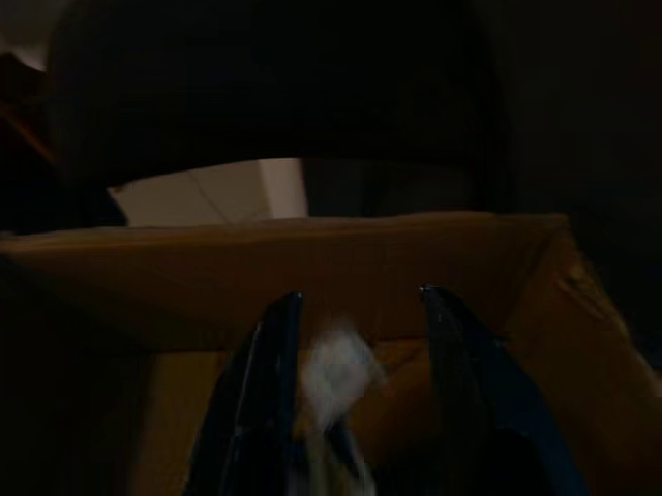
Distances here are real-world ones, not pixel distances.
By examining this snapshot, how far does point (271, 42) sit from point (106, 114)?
156 millimetres

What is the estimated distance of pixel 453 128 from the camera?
394mm

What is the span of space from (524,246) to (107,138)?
358 mm

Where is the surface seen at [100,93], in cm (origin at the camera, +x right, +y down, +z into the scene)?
(-19.7, -12.8, 35.6)

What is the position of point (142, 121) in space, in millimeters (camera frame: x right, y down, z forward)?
(-166, -107, 366)

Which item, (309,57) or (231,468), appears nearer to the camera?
(231,468)

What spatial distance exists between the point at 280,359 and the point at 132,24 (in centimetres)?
36.5

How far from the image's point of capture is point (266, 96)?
0.368m

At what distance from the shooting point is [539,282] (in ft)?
1.057

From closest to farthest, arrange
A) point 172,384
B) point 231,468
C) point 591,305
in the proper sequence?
point 231,468 < point 591,305 < point 172,384

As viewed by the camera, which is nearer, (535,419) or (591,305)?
(535,419)

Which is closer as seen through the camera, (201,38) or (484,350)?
(484,350)

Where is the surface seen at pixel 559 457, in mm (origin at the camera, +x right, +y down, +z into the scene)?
(34, 32, 63)

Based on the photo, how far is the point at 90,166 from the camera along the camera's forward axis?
0.377m

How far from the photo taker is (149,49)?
0.348 m

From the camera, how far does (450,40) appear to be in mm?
362

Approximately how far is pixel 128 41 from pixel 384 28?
214 mm

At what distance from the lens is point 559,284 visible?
0.308 m

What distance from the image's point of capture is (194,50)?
13.79 inches

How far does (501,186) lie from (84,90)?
398mm

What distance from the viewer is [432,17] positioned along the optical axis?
35.5 centimetres

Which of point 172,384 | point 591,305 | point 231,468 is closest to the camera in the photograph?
point 231,468
